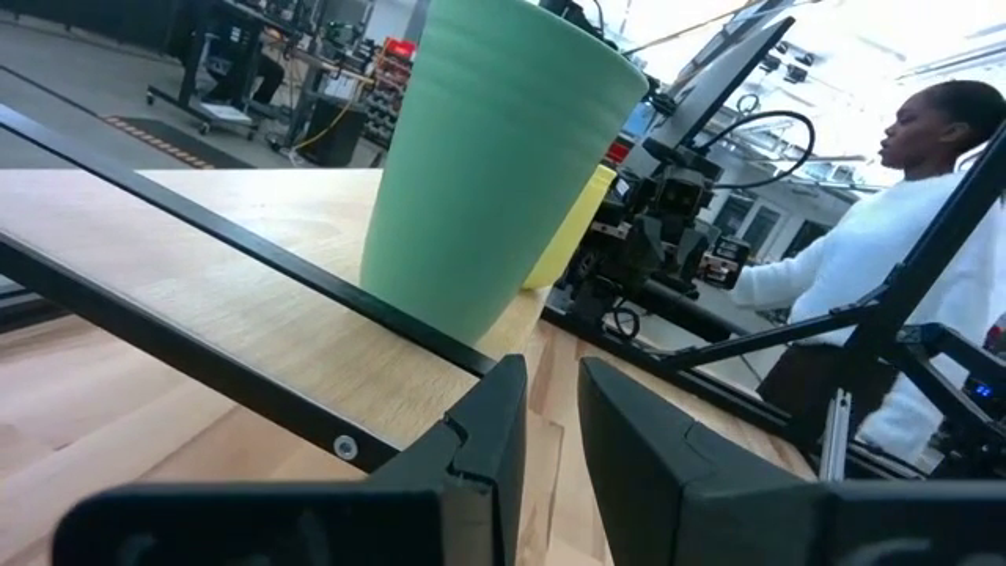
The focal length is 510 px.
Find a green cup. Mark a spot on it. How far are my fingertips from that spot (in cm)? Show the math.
Where the fingertips would meet: at (555, 378), depth ≈ 11.0 cm
Green cup: at (489, 173), depth ≈ 17.8 cm
Ahead = object depth - fingertip depth = 17.8 - 11.0 = 6.8 cm
Right of the fingertips ≈ -1.6 cm
Down from the fingertips ≈ -5.9 cm
Distance = √(ahead² + right² + down²) = √(6.8² + (-1.6)² + (-5.9)²) = 9.1 cm
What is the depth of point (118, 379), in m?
0.339
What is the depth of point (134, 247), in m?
0.177
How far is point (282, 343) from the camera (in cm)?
16.5
